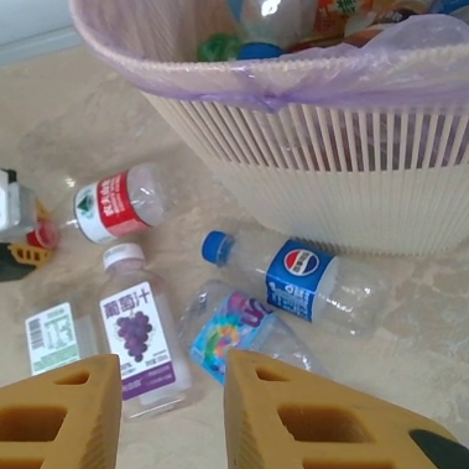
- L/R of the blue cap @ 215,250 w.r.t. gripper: right
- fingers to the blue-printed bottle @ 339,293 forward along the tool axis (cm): 23
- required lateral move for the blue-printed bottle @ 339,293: right
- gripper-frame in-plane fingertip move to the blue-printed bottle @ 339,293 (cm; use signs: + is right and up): 12, -16
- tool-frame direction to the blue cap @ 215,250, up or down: down
